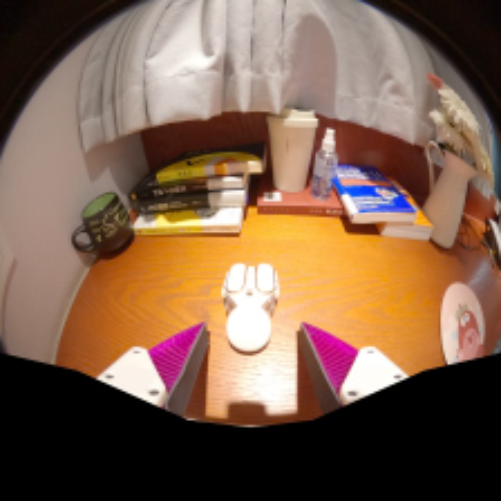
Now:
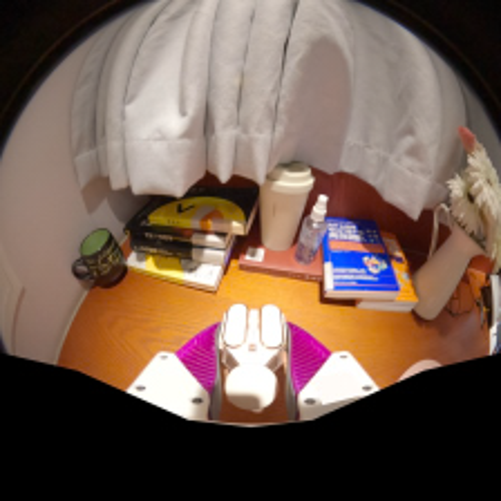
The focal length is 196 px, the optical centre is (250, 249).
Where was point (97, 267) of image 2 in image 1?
[101, 228]
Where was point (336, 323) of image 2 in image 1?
[368, 249]
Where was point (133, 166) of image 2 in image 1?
[155, 101]
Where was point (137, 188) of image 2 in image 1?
[160, 119]
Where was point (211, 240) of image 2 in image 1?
[228, 181]
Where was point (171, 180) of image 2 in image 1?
[198, 103]
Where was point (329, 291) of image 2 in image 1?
[356, 215]
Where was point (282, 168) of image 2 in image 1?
[291, 108]
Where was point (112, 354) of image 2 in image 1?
[122, 326]
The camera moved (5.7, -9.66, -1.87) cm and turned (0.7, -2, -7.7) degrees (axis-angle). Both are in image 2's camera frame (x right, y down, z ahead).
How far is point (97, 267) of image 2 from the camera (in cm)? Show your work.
Same point in image 1: (101, 228)
Lens distortion: too large to triangulate
Depth ≈ 28.2 cm
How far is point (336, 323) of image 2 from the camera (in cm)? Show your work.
Same point in image 1: (368, 249)
Lens distortion: too large to triangulate
Depth ≈ 29.7 cm
